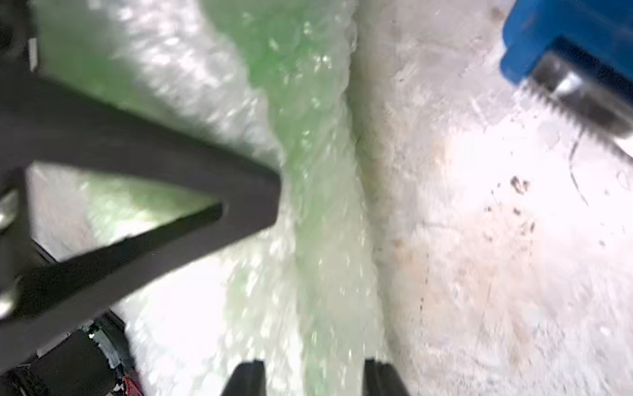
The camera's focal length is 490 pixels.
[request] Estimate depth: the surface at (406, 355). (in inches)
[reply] 8.7 in.
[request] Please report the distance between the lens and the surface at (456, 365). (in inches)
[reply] 8.1 in.
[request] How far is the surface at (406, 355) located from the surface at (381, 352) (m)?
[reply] 0.025 m.
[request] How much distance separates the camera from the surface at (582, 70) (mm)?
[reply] 86 mm.
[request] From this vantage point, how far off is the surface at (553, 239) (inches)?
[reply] 6.0 in.
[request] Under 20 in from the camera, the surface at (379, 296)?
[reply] Yes.
